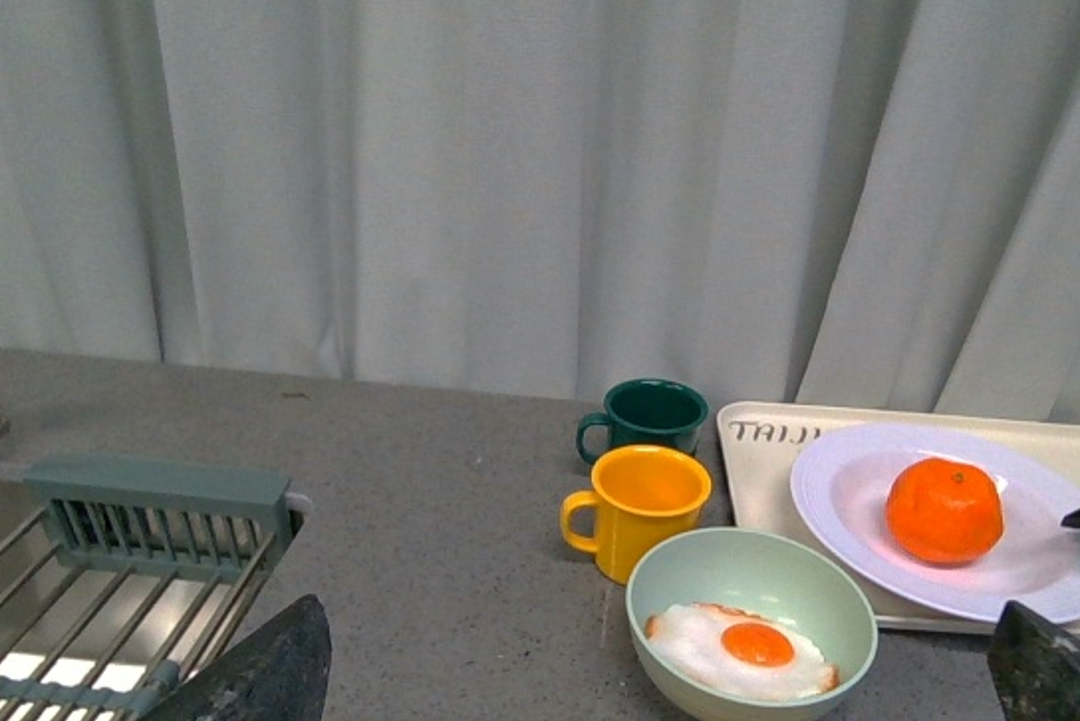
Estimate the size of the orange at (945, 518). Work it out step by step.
True span ≈ 7.1 cm
Edges: (945, 459), (945, 563)
Span in the image = 563 - 459 = 104 px
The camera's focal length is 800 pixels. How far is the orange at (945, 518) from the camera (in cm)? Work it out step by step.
Depth = focal length · true span / span in the image = 800 · 7.1 / 104 = 54.6 cm
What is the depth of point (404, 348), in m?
0.691
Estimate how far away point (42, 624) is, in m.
0.538
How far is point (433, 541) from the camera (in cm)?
54.1
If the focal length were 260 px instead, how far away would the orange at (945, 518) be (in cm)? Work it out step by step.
Depth = focal length · true span / span in the image = 260 · 7.1 / 104 = 17.8 cm
